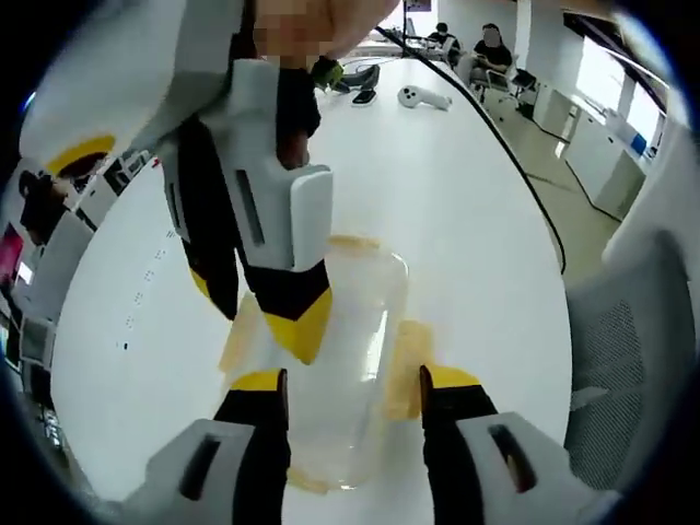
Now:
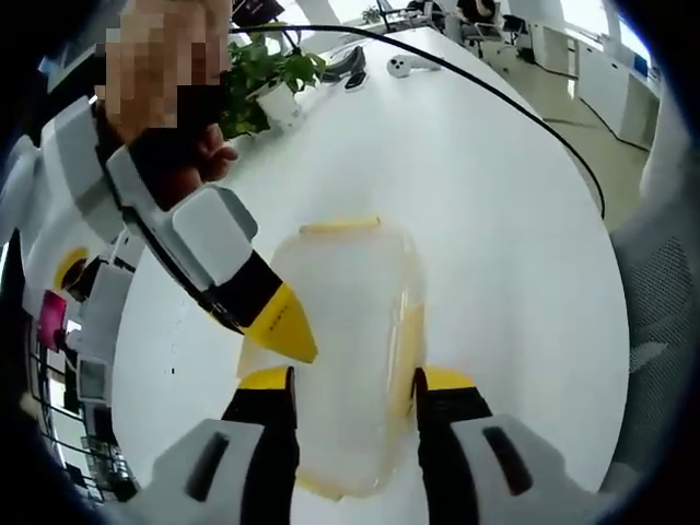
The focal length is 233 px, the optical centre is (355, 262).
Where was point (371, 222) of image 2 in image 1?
[366, 240]
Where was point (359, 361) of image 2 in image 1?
[343, 366]
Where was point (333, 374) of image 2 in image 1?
[315, 376]
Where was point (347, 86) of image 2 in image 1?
[354, 101]
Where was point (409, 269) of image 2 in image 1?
[397, 289]
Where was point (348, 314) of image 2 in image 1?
[335, 321]
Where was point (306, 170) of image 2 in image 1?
hidden
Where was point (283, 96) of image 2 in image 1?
hidden
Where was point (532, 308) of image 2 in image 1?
[497, 338]
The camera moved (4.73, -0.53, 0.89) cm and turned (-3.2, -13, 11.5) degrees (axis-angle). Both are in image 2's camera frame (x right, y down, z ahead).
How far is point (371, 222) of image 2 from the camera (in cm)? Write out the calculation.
In image 1: (366, 240)
Lens distortion: small
With the camera's turn undone = (366, 240) rotated by (3.2, 13, -11.5) degrees = (414, 219)
Shift in x = 414 − 371 = 43 px
Pixels from centre = 414 − 355 = 59 px
Depth = (focal length × move right − pixels from centre × move ahead) / shift = (233 × 4.73 − 59 × 0.89) / 43 = (1102.09 − 52.51) / 43 = 1049.58 / 43 = 24.4 cm
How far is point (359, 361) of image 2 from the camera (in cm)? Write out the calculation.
In image 1: (343, 366)
Lens distortion: too large to triangulate
Depth by eye ≈ 18.4 cm
